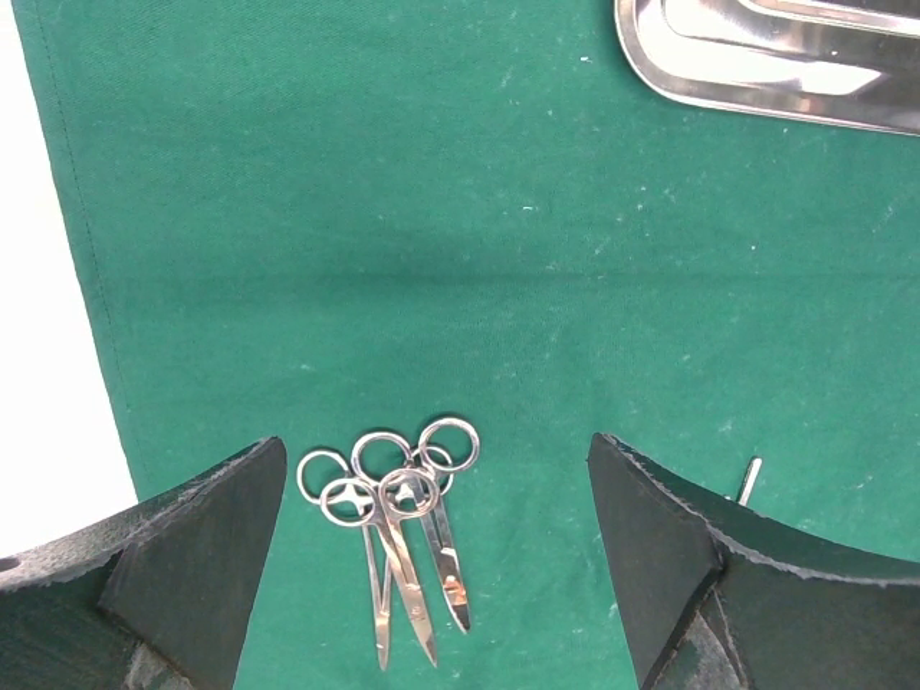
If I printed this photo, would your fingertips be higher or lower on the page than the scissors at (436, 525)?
higher
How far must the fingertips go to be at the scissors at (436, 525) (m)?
0.13 meters
